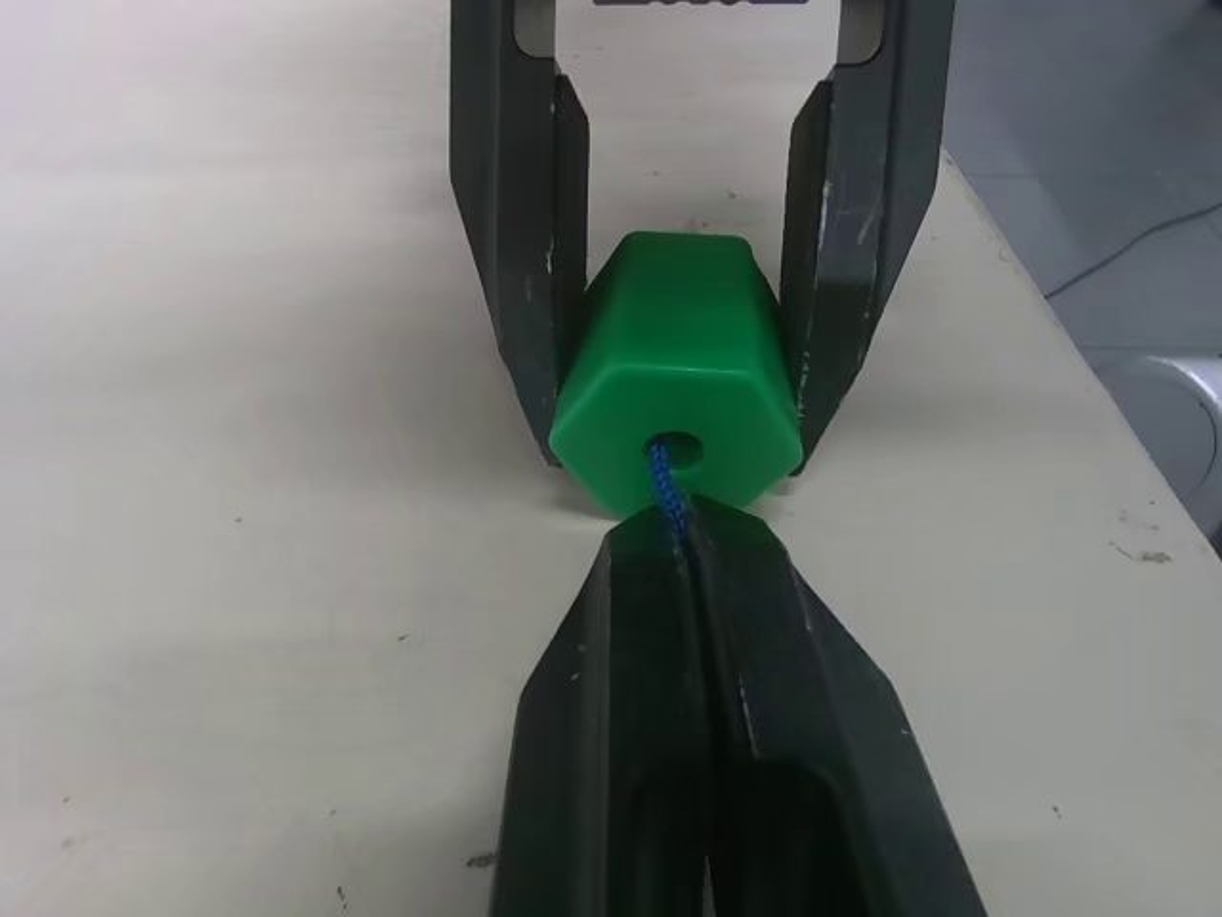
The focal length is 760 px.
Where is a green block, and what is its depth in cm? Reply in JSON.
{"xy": [680, 363], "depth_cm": 8.6}
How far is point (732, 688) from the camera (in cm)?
6.3
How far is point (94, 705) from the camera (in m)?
0.090
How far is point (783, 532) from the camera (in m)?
0.105
